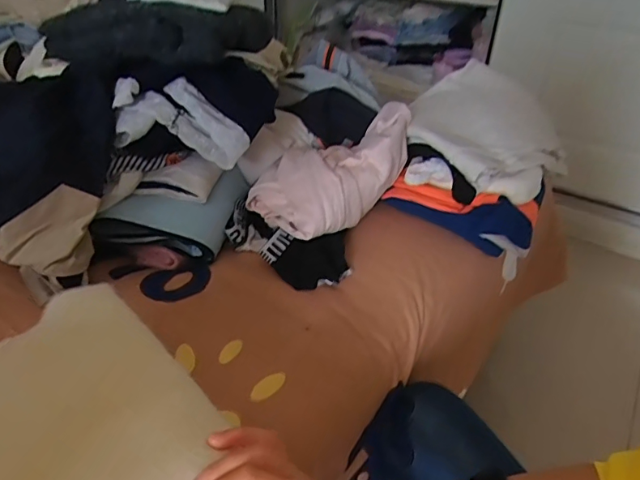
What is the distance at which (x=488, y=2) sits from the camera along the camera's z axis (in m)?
1.352

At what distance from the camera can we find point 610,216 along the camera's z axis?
4.752 feet

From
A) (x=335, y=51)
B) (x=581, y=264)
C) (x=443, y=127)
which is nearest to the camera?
(x=443, y=127)

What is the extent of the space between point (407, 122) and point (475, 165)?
0.107 m

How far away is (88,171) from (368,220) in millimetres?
351

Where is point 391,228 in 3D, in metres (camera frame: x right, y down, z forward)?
(0.097, -0.016, 0.658)

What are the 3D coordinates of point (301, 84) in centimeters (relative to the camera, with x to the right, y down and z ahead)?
(-3.0, -25.6, 79.9)

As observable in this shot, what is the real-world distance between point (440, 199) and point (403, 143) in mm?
99

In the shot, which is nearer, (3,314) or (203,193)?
(3,314)

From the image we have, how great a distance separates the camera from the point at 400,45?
1.705 metres

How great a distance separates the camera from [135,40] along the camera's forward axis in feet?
2.142

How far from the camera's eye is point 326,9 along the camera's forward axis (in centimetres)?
171.1

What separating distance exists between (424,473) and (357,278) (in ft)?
0.719

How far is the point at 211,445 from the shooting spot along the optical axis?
32.8 centimetres

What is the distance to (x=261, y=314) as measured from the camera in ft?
1.726

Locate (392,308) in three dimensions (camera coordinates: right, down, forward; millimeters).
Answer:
(84, 79, 559)

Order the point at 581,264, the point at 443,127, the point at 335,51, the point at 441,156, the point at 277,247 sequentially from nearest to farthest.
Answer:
1. the point at 277,247
2. the point at 441,156
3. the point at 443,127
4. the point at 335,51
5. the point at 581,264

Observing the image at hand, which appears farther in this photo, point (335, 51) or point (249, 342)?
point (335, 51)

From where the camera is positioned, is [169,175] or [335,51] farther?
[335,51]

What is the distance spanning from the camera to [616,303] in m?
1.487

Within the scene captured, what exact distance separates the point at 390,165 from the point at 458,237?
0.154 m

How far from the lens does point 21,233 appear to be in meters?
0.522

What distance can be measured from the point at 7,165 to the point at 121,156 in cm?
11.9
